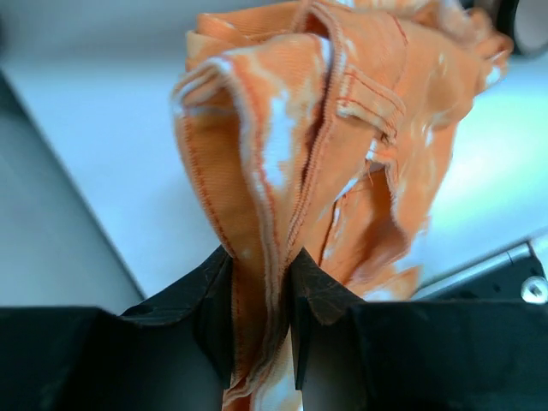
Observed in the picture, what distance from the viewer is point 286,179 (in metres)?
0.101

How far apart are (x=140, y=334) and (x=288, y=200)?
0.067 metres

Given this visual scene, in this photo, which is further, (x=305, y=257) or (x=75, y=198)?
(x=75, y=198)

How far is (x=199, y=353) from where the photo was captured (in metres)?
0.071

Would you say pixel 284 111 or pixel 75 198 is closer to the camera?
pixel 284 111

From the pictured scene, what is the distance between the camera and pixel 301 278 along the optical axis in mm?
97

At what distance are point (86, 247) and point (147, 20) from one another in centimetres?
23.1

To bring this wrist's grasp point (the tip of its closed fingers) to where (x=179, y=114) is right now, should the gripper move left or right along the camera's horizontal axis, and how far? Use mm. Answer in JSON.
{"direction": "left", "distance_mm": 23}

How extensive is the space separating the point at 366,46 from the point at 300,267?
0.293 ft

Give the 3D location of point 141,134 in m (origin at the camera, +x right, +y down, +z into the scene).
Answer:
(-0.124, -0.070, 0.306)

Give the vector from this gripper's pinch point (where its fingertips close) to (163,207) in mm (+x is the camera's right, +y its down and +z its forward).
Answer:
(-104, -19, 174)

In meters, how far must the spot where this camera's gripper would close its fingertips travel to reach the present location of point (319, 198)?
0.040

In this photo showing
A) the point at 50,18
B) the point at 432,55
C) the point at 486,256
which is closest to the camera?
the point at 432,55

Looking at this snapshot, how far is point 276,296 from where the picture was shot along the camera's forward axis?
11.2cm

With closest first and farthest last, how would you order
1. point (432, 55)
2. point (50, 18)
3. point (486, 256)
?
1. point (432, 55)
2. point (50, 18)
3. point (486, 256)

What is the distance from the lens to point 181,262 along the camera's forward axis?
0.337 metres

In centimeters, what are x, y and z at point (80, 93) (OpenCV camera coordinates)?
(-17.6, -10.4, 29.6)

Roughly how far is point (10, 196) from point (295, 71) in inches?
12.99

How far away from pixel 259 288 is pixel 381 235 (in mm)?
133

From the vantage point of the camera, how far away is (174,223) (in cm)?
32.7

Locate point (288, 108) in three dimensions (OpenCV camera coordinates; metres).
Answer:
(0.004, -0.030, 0.099)

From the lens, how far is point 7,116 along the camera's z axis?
0.318 m

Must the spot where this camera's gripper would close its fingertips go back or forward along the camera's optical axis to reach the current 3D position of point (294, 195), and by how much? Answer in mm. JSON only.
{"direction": "back", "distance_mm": 43}

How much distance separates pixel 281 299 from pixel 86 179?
27.9cm

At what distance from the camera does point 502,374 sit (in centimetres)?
3.0

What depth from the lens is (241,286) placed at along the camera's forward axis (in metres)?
0.116
